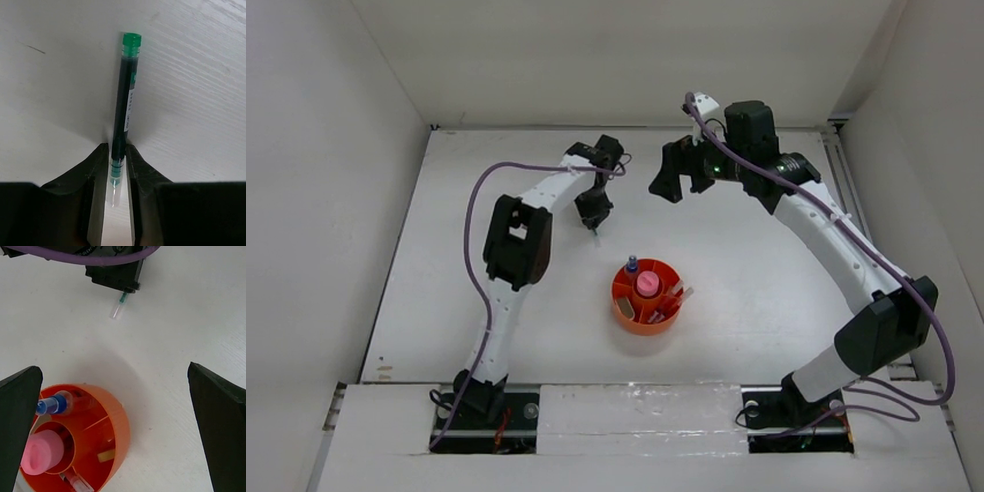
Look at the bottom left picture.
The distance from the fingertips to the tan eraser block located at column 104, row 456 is 0.255 meters.
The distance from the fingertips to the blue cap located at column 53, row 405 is 0.168 meters.
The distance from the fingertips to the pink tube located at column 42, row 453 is 0.183 meters.
